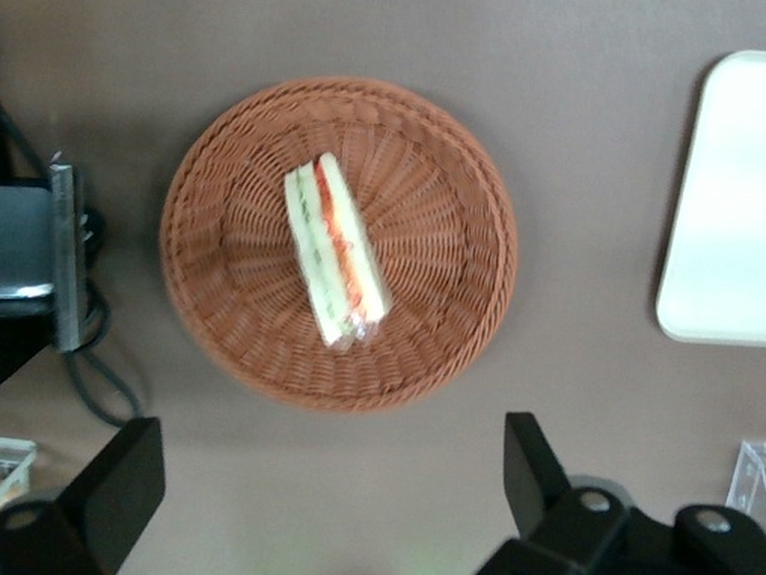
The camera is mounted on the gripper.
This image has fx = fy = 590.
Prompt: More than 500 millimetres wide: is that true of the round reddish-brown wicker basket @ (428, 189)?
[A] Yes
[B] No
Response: B

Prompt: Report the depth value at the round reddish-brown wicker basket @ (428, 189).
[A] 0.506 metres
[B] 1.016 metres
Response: A

